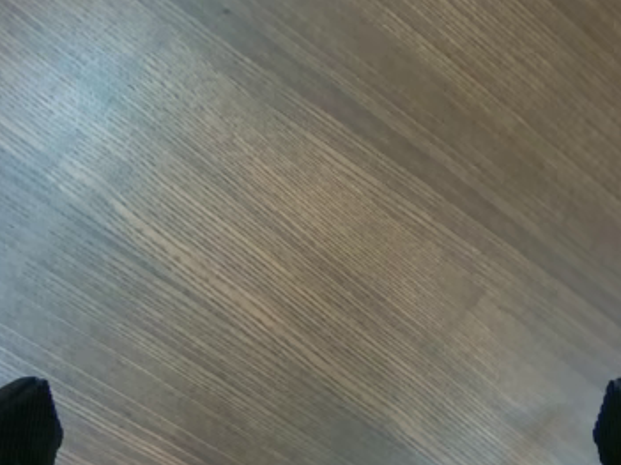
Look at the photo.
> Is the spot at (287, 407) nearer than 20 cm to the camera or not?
Nope.
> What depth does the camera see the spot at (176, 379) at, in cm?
About 31.3 cm.
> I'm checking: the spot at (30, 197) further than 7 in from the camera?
Yep.
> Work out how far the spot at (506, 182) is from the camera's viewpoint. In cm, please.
About 34.6 cm.
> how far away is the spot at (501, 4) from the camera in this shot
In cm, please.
About 34.0 cm.
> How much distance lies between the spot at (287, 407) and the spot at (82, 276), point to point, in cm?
About 13.1 cm.
